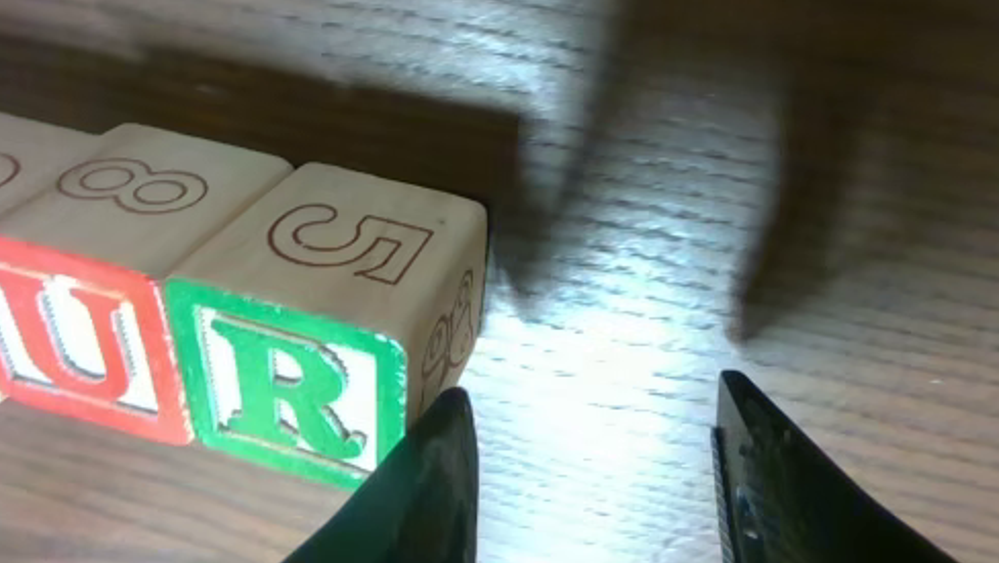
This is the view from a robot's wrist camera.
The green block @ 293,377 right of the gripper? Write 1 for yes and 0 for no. 0
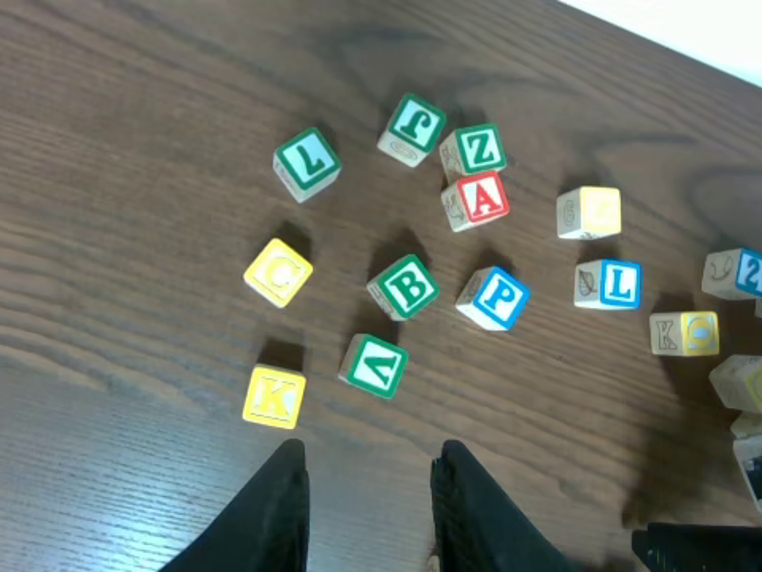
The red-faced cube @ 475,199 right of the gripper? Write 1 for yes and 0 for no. 1
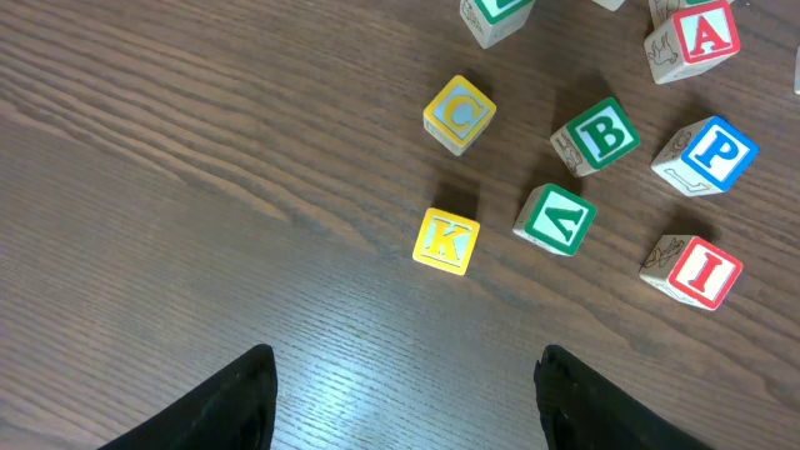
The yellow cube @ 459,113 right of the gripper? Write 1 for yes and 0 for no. 1
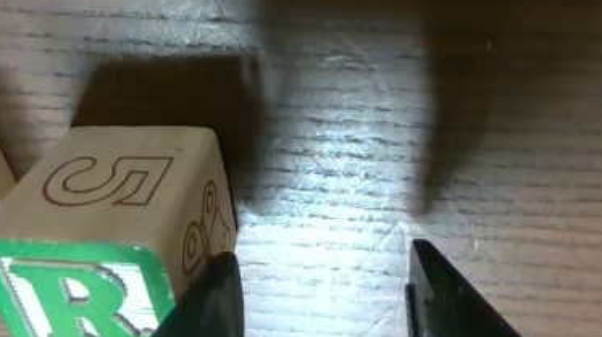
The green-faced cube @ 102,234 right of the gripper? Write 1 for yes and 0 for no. 0
